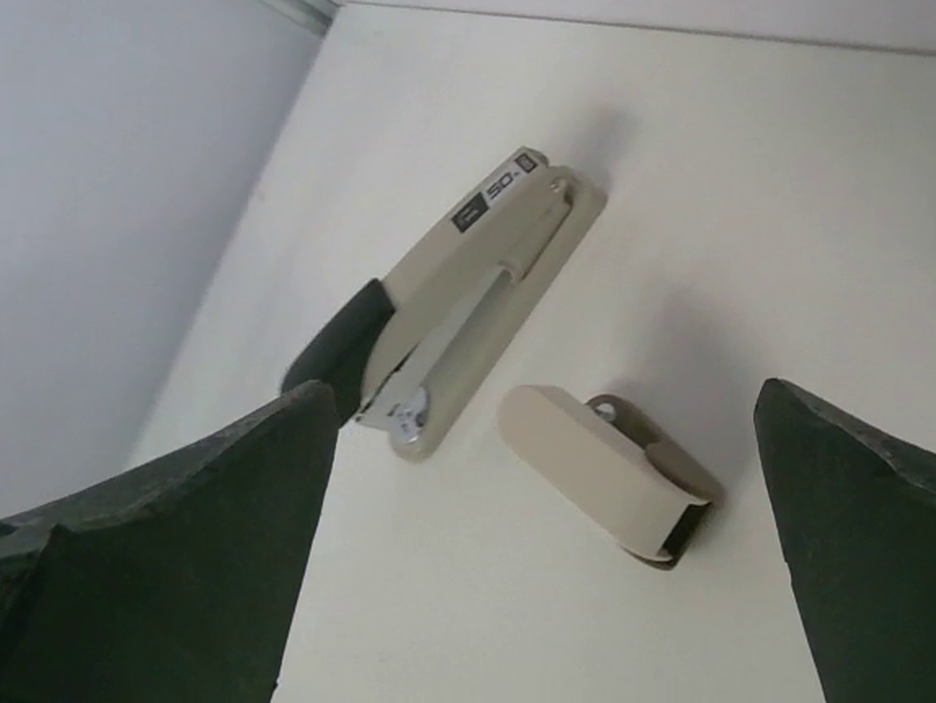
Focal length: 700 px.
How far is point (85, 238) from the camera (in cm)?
62.0
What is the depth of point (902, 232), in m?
0.19
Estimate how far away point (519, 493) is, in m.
0.27
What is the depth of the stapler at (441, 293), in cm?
29.0
